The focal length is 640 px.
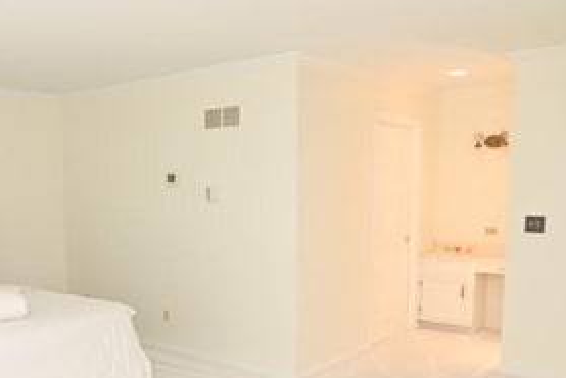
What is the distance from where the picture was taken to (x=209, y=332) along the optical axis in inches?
191

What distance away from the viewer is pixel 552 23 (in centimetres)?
397

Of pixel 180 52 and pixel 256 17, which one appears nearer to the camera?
pixel 256 17

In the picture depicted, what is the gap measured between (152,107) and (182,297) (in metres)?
1.53

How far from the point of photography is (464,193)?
21.1 ft

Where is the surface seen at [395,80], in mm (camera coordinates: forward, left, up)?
(5618, -855, 844)

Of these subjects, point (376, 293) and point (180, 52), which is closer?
point (180, 52)

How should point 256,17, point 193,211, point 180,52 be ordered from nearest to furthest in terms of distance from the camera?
point 256,17, point 180,52, point 193,211

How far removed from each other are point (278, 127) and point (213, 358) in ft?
5.89

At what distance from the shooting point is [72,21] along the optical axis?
10.7ft

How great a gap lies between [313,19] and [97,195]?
2838 millimetres

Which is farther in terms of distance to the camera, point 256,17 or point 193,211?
point 193,211

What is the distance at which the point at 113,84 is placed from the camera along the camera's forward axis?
5274 mm

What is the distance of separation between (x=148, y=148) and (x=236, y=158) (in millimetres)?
896

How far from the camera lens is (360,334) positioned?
5297mm

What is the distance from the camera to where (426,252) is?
6405 millimetres

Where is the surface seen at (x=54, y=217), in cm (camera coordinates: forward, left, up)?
(573, 213, -25)

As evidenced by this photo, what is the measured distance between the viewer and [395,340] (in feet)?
18.9

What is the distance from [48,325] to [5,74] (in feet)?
7.27

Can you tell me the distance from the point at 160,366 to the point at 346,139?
220 cm

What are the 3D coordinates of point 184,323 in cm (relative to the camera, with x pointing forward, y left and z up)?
(500, 78, -107)

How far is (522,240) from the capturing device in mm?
4844

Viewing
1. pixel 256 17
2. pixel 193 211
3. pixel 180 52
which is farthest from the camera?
pixel 193 211
